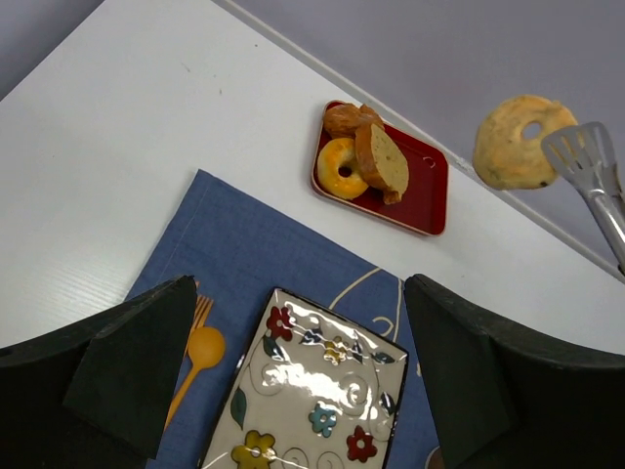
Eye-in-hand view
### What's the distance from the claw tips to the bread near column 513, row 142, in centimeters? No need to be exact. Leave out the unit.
38

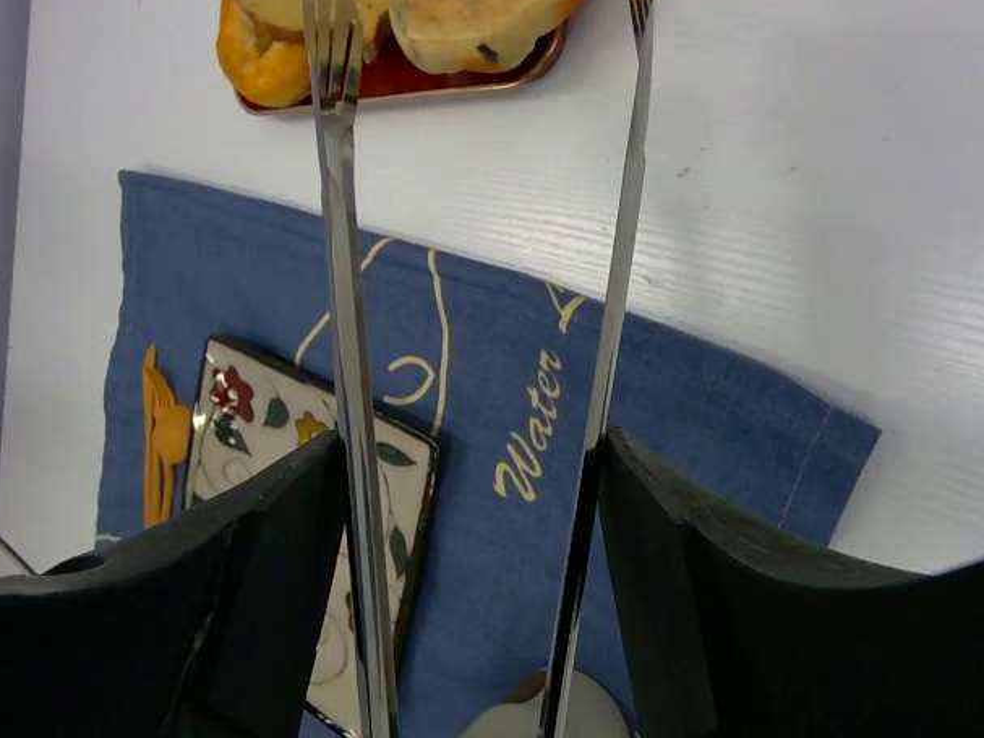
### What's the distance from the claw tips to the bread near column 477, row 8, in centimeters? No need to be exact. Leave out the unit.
20

